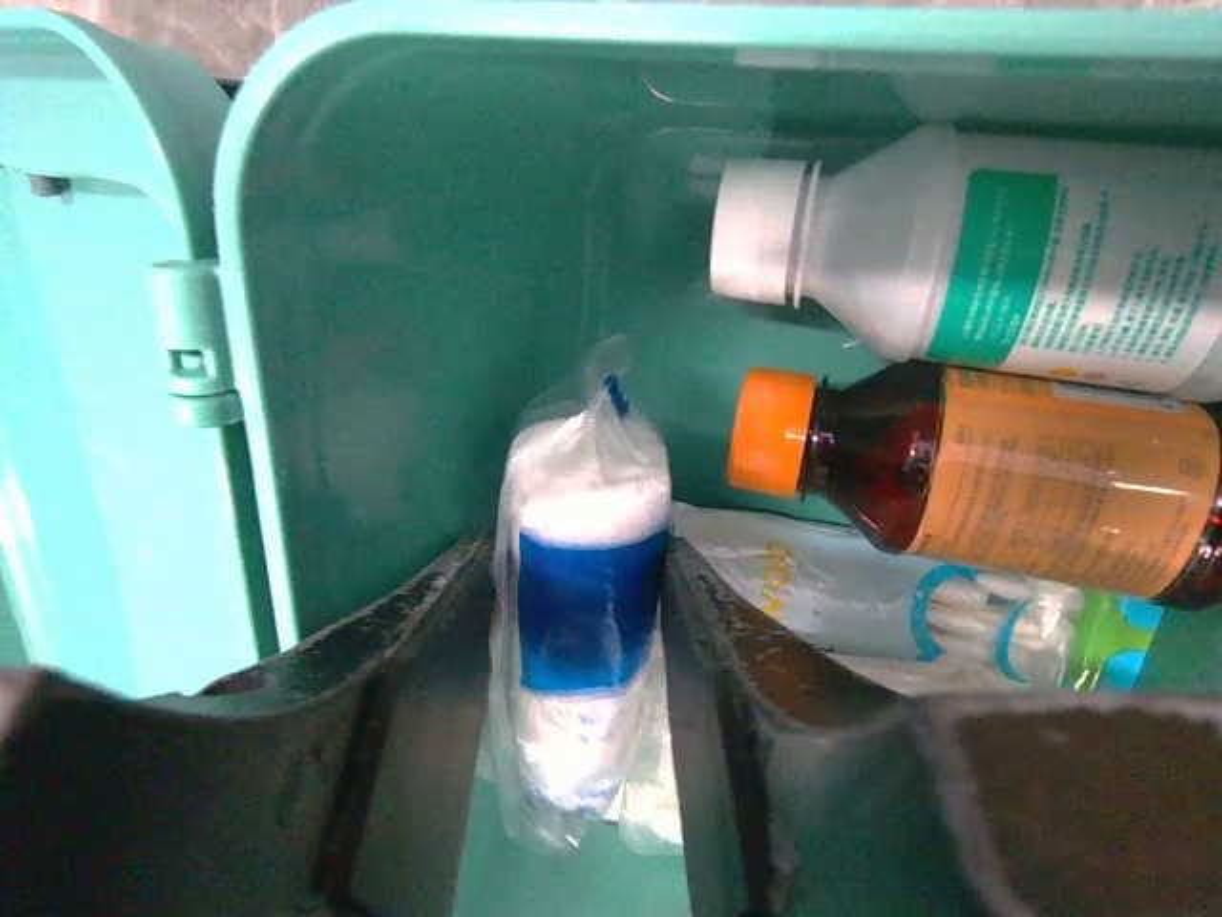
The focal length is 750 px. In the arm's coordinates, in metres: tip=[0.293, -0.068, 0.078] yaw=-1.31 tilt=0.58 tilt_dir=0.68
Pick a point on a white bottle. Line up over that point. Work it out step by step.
White bottle: at (1058, 258)
Going straight down, the gripper lands at: (614, 557)
Error right in the image ≈ 0.073 m
Error up in the image ≈ 0.058 m
Image right, in the arm's axes = (cos(yaw), sin(yaw)) = (cos(-1.31), sin(-1.31)) = (0.258, -0.966)
Image up, in the arm's axes = (-sin(yaw), cos(yaw)) = (0.966, 0.258)
Move = error right * image right + error up * image up = 0.073 * (0.258, -0.966) + 0.058 * (0.966, 0.258) = (0.075, -0.056) m
Goal = tip + move = (0.293, -0.068) + (0.075, -0.056) = (0.368, -0.124) m
Distance to move = sqrt(0.075^2 + (-0.056)^2) = 0.094 m
Lined up before moving (within 0.02 m)? 0.094 >= 0.02, so no
